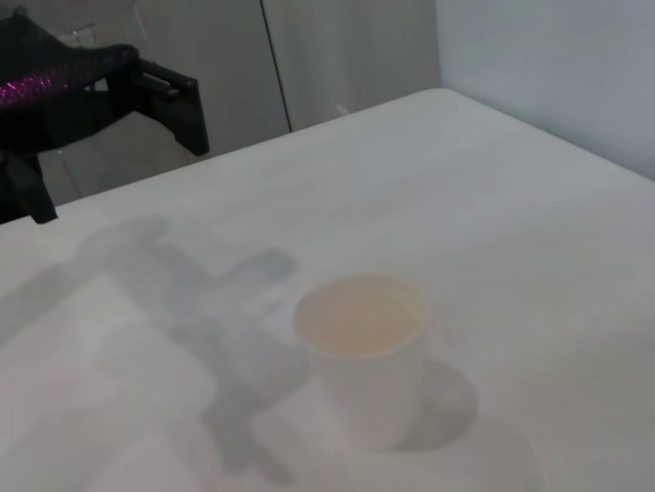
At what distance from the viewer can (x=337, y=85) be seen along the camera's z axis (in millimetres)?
1341

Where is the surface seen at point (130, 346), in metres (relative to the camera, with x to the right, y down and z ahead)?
(-0.154, 0.075, 0.472)

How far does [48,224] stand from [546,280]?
504mm

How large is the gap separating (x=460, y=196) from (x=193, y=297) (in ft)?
0.861

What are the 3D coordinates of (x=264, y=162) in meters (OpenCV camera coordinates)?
(-0.081, -0.099, 0.721)

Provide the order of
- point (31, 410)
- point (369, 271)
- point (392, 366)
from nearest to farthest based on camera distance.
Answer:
point (392, 366) < point (31, 410) < point (369, 271)

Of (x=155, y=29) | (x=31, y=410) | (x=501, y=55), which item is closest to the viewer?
(x=31, y=410)

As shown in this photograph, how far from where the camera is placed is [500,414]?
0.367m

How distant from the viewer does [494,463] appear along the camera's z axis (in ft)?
1.115

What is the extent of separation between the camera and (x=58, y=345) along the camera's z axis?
1.595 ft

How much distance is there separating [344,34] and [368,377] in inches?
40.09

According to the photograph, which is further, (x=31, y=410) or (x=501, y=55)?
(x=501, y=55)

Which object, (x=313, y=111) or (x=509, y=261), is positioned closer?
(x=509, y=261)

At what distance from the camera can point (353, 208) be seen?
0.598 meters

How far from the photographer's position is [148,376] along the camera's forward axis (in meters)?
0.441

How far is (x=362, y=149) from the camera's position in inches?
27.96

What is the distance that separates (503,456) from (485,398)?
43 mm

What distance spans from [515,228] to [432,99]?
32.8 centimetres

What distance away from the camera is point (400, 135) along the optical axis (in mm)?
725

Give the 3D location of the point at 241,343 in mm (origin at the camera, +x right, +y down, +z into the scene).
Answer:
(-69, 71, 455)

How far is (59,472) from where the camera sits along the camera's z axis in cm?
38.0

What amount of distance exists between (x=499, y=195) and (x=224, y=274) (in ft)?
0.861

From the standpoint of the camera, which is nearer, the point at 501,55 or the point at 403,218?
the point at 403,218
